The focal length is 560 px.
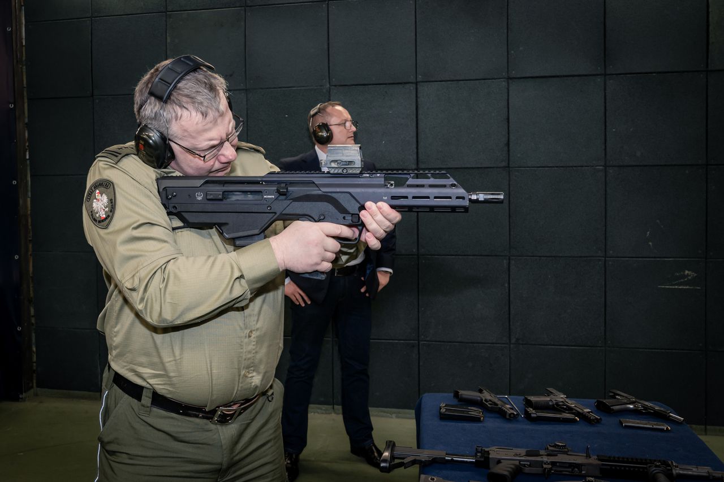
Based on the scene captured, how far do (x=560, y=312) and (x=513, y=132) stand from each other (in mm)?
1124

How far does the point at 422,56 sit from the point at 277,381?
248cm

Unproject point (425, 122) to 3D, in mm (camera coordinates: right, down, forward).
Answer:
(391, -733, 3473)

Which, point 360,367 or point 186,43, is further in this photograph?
point 186,43

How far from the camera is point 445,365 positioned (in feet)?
11.5

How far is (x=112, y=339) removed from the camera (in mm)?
1354

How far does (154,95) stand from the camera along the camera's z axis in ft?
4.22

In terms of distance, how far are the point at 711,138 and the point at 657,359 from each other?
1314 mm

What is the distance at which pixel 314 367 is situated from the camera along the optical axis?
2918mm

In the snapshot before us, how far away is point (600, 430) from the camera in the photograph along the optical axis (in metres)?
1.76

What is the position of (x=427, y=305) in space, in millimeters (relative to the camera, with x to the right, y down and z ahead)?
(410, 405, 3516)

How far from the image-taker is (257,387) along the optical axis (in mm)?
1381

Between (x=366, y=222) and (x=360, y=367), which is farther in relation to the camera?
(x=360, y=367)

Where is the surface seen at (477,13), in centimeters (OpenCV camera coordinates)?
(69, -136, 336)

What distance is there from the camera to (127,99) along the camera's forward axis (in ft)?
12.4

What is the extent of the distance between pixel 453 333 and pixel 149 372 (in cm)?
246

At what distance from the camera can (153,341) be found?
1298 millimetres

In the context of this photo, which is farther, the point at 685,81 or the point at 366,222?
the point at 685,81

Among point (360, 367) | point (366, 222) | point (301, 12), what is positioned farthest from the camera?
point (301, 12)

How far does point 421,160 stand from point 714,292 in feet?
6.11

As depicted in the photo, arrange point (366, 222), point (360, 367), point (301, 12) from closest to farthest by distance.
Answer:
point (366, 222), point (360, 367), point (301, 12)

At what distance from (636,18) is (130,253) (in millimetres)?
3185

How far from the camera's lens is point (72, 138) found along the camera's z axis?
3855 mm
